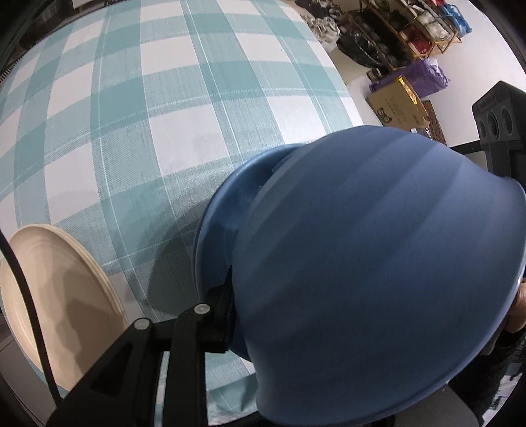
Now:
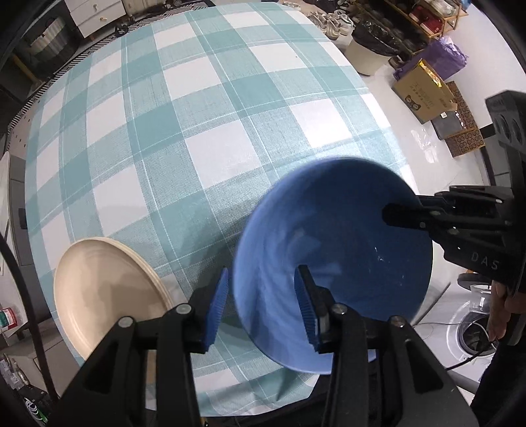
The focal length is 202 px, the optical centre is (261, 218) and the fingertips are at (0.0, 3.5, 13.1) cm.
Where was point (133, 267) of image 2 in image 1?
[79, 263]
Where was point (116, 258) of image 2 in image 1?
[62, 250]
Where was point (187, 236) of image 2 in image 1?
[140, 229]
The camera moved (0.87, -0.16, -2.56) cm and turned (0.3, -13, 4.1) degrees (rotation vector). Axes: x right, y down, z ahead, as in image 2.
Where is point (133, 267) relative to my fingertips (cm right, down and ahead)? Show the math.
Match in image 1: (79, 263)
Lens distortion: too large to triangulate
Depth ≈ 18.9 cm
Right of the camera ≈ -14.3 cm
Down from the camera ≈ 5.5 cm
Offset = (right, down, depth) − fingertips = (-14.3, 5.5, 18.9) − (0.0, 3.5, 13.1) = (-14.3, 2.0, 5.8) cm
Would the fingertips close on that exact spot? no
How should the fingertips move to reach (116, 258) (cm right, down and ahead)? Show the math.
Match in image 1: (62, 250)
Lens distortion: too large to triangulate
Depth ≈ 18.5 cm
Right of the camera ≈ -16.5 cm
Down from the camera ≈ 4.5 cm
Offset = (right, down, depth) − fingertips = (-16.5, 4.5, 18.5) − (0.0, 3.5, 13.1) = (-16.5, 1.0, 5.4) cm
Would the fingertips close on that exact spot? no
